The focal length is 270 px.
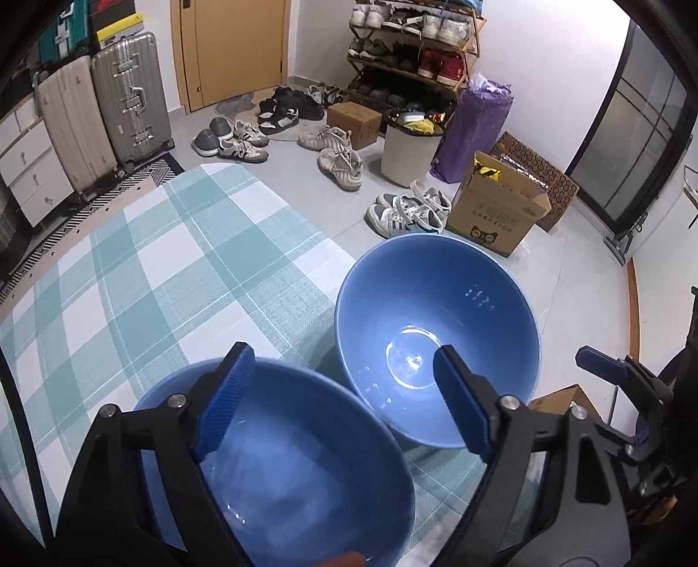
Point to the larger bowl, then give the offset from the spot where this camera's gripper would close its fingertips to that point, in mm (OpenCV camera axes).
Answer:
(436, 332), offset (109, 34, 157)

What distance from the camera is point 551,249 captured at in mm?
1325

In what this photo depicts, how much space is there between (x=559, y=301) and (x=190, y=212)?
5.375 feet

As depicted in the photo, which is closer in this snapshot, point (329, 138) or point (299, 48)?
point (329, 138)

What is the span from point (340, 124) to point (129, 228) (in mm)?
1465

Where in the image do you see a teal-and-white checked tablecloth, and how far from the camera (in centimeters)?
[144,279], 30.8 centimeters

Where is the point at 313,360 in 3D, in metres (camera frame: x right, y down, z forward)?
(-0.032, 0.098, 0.286)

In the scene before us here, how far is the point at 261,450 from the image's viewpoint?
0.199m

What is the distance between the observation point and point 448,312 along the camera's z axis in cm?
28.5

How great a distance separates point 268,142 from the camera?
58.93 inches

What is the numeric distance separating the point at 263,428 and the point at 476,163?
1224mm

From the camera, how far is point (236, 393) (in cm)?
8.7

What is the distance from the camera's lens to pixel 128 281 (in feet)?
0.991

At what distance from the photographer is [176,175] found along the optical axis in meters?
1.288

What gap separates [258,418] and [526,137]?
1.915 metres

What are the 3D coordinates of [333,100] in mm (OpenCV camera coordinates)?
(-72, -1376, 1824)

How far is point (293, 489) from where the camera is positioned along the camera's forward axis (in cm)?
18.8

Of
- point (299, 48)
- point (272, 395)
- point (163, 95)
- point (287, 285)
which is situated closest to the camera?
point (272, 395)

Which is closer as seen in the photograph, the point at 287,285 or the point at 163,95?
the point at 287,285
